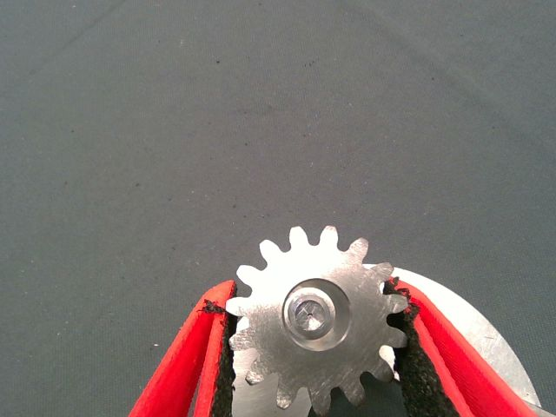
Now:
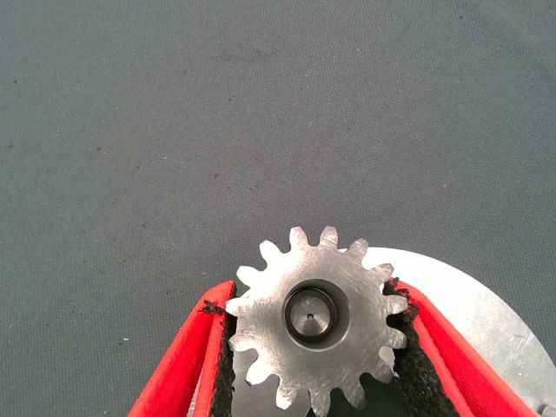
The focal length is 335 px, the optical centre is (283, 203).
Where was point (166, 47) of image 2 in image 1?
[194, 103]
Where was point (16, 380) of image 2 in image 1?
[62, 380]
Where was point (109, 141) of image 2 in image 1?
[147, 178]
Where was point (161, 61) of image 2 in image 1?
[190, 114]
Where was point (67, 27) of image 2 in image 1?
[115, 88]
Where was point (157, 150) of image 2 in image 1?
[186, 186]
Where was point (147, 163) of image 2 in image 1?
[177, 196]
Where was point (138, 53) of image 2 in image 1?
[172, 108]
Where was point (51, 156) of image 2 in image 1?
[98, 191]
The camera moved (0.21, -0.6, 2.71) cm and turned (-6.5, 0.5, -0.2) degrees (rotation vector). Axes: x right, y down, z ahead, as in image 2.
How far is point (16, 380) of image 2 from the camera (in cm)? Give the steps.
Same point in image 1: (62, 380)
Lens distortion: small
With the camera's turn undone = (62, 380) rotated by (6.5, -0.5, 0.2) degrees = (69, 334)
Shift in x = 69 - 16 = 53 px
Pixels from centre = 69 - 283 = -214 px
Depth = (focal length * move right - pixels from centre * move ahead) / shift = (335 * 0.21 - (-214) * 2.71) / 53 = (70.35 - (-579.94)) / 53 = 650.29 / 53 = 12.3 cm
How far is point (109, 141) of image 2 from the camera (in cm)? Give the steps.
Same point in image 1: (147, 178)
Lens distortion: small
With the camera's turn undone = (147, 178) rotated by (6.5, -0.5, 0.2) degrees = (142, 139)
Shift in x = 142 - 109 = 33 px
Pixels from centre = 142 - 283 = -141 px
Depth = (focal length * move right - pixels from centre * move ahead) / shift = (335 * 0.21 - (-141) * 2.71) / 33 = (70.35 - (-382.11)) / 33 = 452.46 / 33 = 13.7 cm
